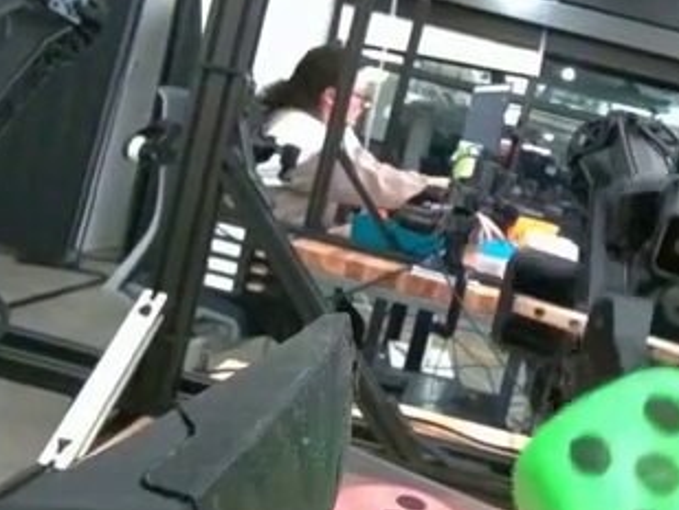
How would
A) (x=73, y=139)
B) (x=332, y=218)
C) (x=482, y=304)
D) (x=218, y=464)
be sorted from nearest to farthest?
1. (x=218, y=464)
2. (x=482, y=304)
3. (x=332, y=218)
4. (x=73, y=139)

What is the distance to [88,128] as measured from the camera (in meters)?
3.799

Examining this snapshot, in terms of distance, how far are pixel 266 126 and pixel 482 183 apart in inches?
25.95

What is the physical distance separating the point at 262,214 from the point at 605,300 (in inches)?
13.29

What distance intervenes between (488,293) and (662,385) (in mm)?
1366

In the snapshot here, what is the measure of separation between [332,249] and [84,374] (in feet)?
3.513

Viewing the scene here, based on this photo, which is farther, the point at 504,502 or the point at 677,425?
the point at 504,502

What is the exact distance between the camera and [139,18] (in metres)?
3.750

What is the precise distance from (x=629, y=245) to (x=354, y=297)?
122.0 centimetres

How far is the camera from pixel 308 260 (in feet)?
5.518

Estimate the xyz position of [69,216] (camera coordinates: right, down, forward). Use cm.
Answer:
(-131.4, -19.8, 387.2)

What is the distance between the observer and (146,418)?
2.121 ft

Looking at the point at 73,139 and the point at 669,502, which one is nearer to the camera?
the point at 669,502

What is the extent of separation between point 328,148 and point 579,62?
2810 millimetres

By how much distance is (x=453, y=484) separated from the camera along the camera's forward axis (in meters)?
0.590

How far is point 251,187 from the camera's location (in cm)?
61.4

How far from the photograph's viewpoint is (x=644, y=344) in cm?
32.5

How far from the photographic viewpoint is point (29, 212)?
153.13 inches

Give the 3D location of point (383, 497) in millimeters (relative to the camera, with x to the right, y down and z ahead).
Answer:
(24, 126, 380)

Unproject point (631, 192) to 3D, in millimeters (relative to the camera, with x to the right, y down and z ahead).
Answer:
(191, -41, 444)

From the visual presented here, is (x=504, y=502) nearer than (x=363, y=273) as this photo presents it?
Yes

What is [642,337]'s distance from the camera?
0.328m

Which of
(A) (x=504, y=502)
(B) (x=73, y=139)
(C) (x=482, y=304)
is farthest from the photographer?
(B) (x=73, y=139)
